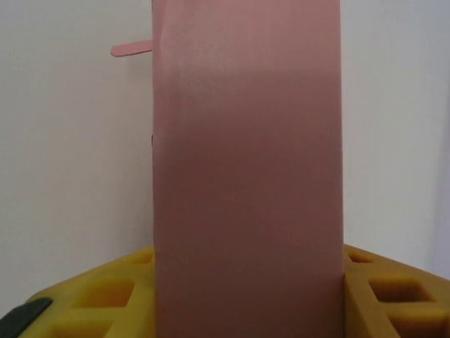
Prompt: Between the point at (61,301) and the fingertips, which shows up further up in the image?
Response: The fingertips.

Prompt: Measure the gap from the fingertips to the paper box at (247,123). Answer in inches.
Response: 1.9 in.

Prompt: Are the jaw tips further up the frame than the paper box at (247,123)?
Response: No.

